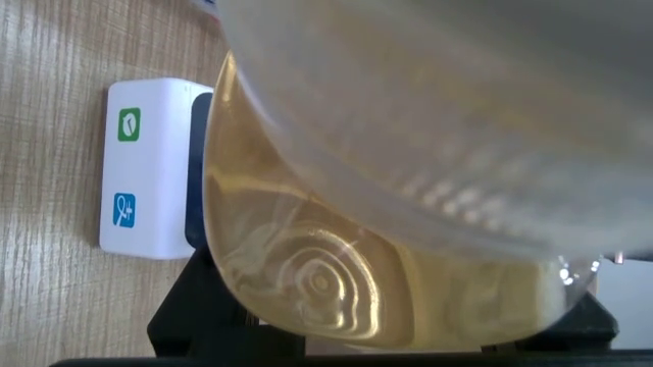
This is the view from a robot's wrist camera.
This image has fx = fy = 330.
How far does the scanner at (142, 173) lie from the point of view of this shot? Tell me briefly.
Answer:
It's 16.9cm away.
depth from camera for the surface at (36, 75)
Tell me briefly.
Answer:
15.9cm from the camera.
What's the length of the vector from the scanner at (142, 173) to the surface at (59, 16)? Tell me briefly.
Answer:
Just about 8.9cm.
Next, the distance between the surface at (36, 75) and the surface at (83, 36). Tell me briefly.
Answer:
My estimate is 3.3cm.
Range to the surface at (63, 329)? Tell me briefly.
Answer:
Roughly 17.4cm.
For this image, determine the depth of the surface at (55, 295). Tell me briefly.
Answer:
The camera is 17.0cm from the surface at (55, 295).
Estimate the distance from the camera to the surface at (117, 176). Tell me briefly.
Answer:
Maybe 17.5cm.
